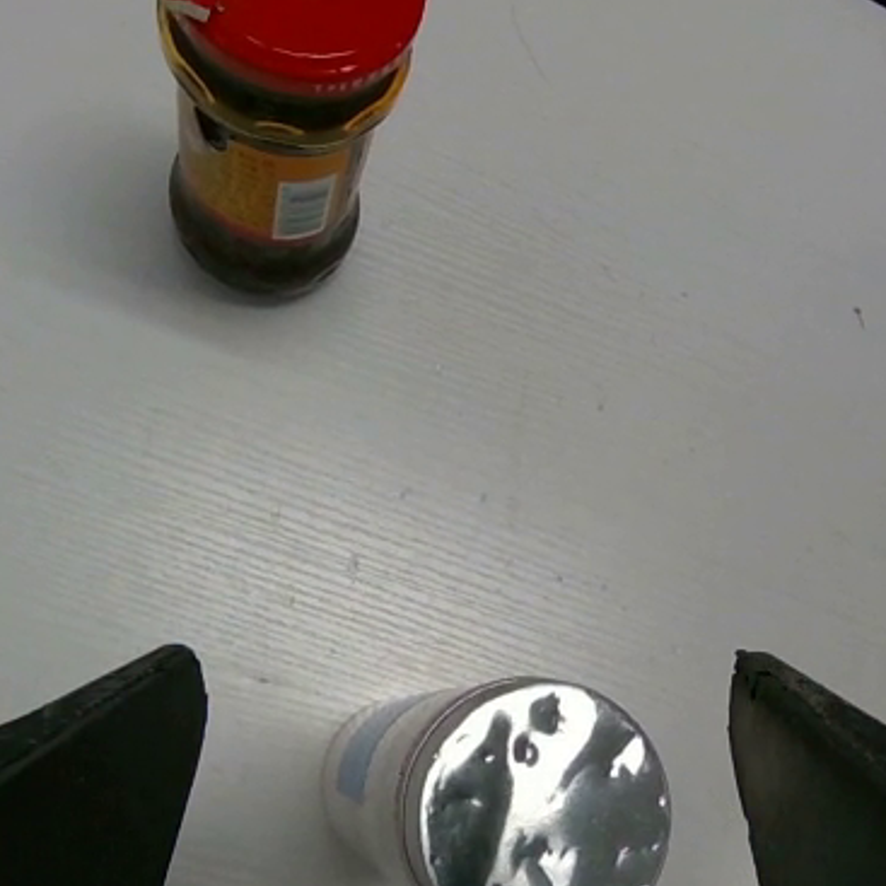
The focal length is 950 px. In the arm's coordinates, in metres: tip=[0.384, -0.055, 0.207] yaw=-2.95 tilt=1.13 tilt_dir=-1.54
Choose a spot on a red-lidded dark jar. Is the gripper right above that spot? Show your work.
Red-lidded dark jar: pixel (290, 109)
Spot straight below the gripper: (298, 728)
Offset right in the picture: about -0.026 m
Offset up in the picture: about 0.150 m
Picture right, in the arm's axes = (cos(yaw), sin(yaw)) = (cos(-2.95), sin(-2.95)) = (-0.982, -0.190)
Picture up, in the arm's axes = (-sin(yaw), cos(yaw)) = (0.190, -0.982)
Move = offset right * picture right + offset up * picture up = -0.026 * (-0.982, -0.190) + 0.150 * (0.190, -0.982) = (0.054, -0.142) m
Target = tip + move = (0.384, -0.055) + (0.054, -0.142) = (0.438, -0.197) m
Distance to move = sqrt(0.054^2 + (-0.142)^2) = 0.152 m
Lined up (within 0.02 m)? 0.152 >= 0.02, so no
